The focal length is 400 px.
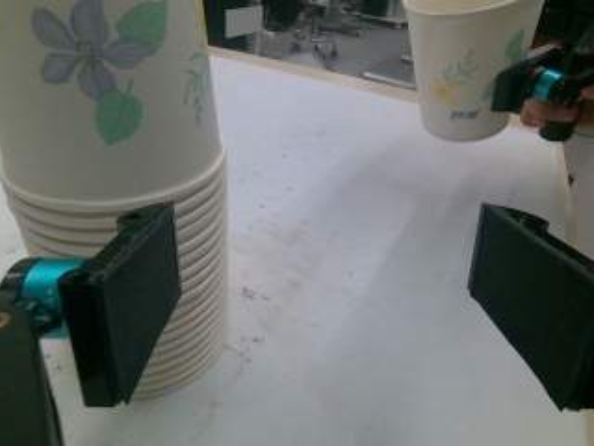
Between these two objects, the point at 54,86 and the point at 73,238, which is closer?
the point at 54,86

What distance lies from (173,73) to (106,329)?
0.070 metres

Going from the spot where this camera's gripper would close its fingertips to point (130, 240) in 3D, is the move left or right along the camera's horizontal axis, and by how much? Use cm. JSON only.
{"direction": "left", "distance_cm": 4.2}

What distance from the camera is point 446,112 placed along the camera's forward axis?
0.774 feet

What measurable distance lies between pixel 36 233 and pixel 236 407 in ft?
0.332

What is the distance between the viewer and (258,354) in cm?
18.7

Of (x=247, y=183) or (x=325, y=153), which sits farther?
(x=325, y=153)

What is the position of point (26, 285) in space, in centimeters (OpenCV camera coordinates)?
(-5.3, 1.2, 7.7)

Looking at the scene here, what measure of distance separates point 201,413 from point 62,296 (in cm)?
11.5

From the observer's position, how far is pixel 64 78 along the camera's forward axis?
0.096 metres

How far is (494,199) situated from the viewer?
12.88 inches

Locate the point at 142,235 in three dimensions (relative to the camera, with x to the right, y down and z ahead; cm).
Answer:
(-3.3, 0.3, 8.6)

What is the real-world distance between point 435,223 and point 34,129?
9.89 inches

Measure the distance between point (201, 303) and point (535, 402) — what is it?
6.04 inches

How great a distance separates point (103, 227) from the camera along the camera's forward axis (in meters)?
0.116

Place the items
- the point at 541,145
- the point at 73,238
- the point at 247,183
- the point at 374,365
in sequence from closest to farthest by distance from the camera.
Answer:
the point at 73,238, the point at 374,365, the point at 247,183, the point at 541,145

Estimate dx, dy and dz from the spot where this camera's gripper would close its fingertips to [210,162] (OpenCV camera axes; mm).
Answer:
(-36, -27, 19)

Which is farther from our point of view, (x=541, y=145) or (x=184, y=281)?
(x=541, y=145)

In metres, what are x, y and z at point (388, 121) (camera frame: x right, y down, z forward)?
(0.101, -0.111, 0.445)

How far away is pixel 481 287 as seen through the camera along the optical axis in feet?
0.338

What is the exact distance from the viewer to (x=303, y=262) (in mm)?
240

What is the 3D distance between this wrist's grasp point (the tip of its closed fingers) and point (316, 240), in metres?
0.146

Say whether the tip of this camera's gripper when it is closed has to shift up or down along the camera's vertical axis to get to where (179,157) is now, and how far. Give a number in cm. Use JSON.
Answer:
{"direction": "up", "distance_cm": 2.7}

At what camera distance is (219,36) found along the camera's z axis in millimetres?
1344

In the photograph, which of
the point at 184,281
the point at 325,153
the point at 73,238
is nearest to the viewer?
the point at 73,238

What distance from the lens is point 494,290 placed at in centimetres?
9.8

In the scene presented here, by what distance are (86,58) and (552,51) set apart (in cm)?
23.2
